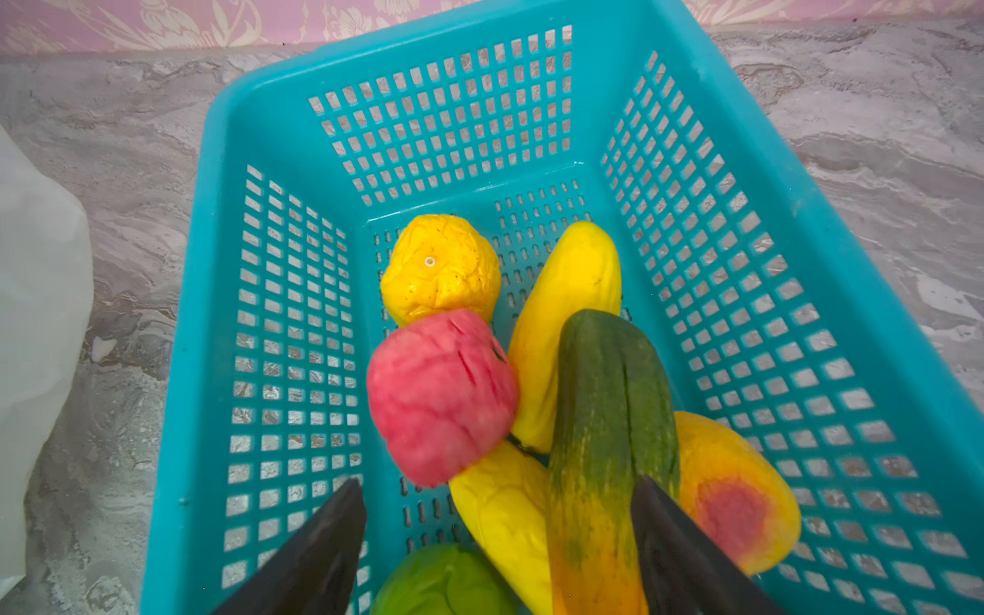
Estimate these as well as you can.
Query: What is the separation between the fingertips and the elongated yellow fruit located at <579, 283> (meters)?
Result: roughly 0.132 meters
